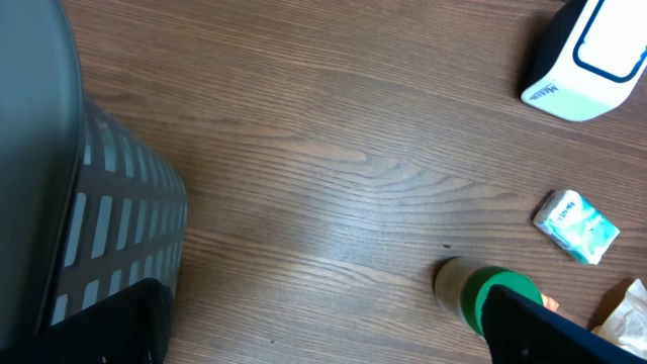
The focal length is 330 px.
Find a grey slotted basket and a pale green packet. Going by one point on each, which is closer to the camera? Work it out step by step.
Grey slotted basket: at (122, 244), depth ≈ 17.1 cm
Pale green packet: at (569, 218), depth ≈ 36.1 cm
Comparison: 17.1 < 36.1
Answer: grey slotted basket
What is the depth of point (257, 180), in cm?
35.6
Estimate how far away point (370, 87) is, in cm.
37.8
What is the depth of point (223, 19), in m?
0.367
